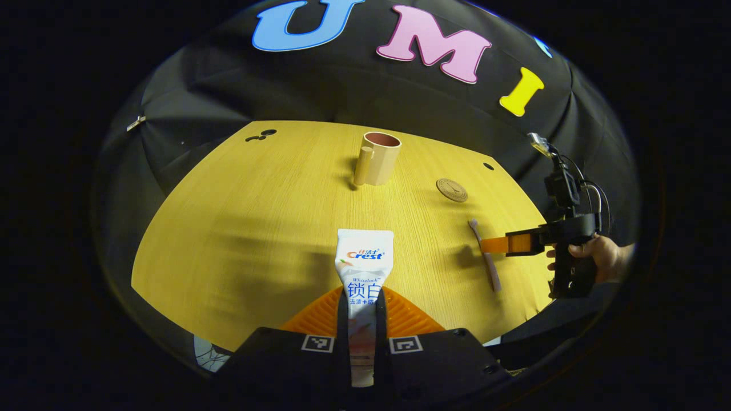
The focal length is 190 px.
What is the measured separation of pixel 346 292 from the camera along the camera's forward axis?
122 millimetres

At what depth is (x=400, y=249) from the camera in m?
0.28

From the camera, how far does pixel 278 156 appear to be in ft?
1.27

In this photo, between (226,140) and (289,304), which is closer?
(289,304)

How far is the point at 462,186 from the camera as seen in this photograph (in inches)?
17.60

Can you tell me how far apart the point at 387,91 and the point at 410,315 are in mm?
616

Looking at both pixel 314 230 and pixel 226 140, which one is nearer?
pixel 314 230

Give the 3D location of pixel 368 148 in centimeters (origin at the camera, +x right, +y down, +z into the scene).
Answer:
(0.6, -12.2, 29.8)

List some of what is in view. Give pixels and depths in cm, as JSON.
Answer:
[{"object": "round coaster", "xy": [452, 190], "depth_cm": 42.0}, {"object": "yellow wooden table", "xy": [240, 228], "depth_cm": 24.2}, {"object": "white toothpaste tube", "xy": [364, 260], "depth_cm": 13.8}, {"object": "beige cup", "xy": [378, 158], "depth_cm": 32.9}]

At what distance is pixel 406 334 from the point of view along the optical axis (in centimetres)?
7.7

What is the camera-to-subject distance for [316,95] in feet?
1.52

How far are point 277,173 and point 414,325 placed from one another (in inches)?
14.66

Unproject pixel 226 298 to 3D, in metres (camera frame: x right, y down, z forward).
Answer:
(-0.183, 0.132, 0.164)

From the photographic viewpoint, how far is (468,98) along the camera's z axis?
0.44m

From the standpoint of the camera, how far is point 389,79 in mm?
415

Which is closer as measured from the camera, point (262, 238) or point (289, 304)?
point (289, 304)

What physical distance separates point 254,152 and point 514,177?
115.8 centimetres

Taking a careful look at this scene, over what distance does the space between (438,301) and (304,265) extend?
0.20m
